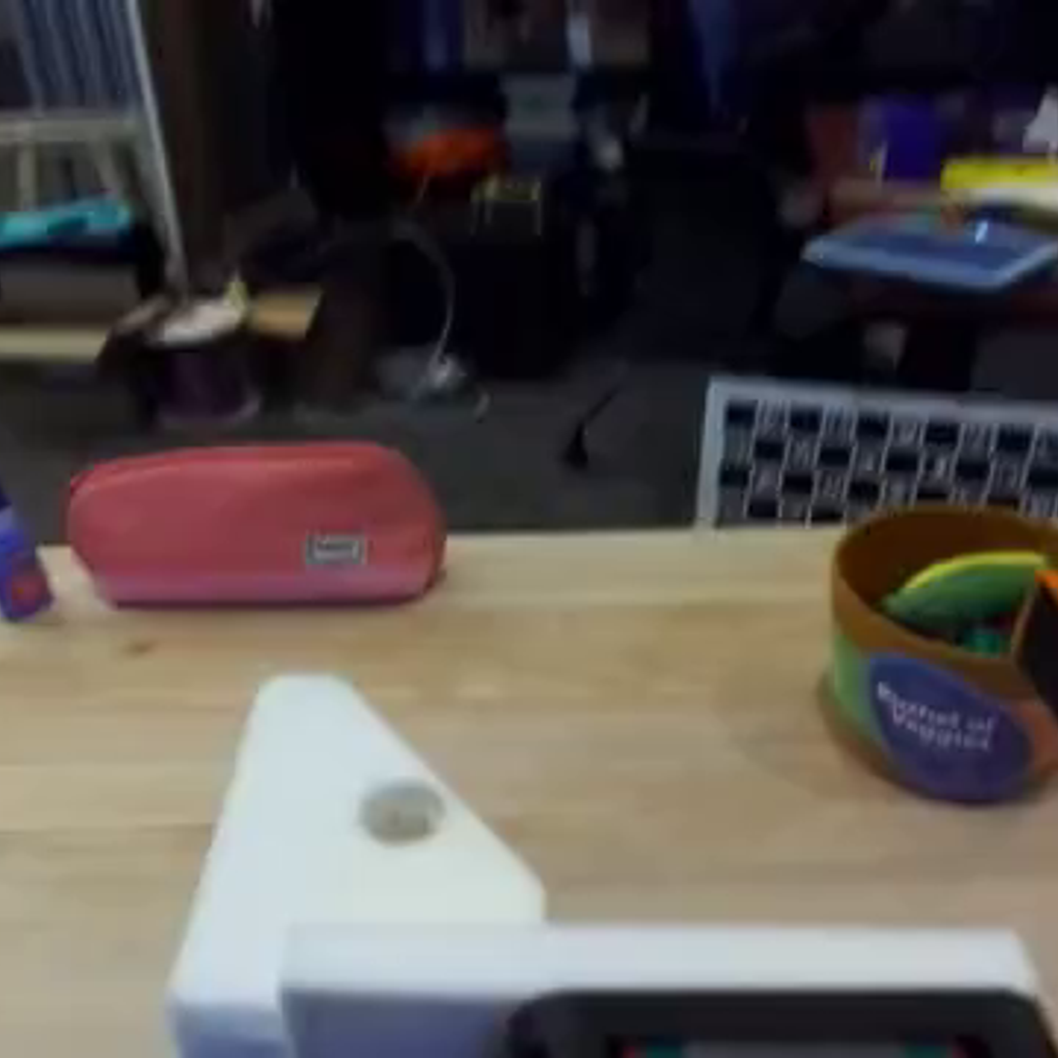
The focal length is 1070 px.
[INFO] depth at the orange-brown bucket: 0.474m
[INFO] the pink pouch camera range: 0.667m
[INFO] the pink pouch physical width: 0.101m
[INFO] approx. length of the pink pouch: 0.242m
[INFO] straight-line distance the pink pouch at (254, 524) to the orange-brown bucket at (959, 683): 0.417m
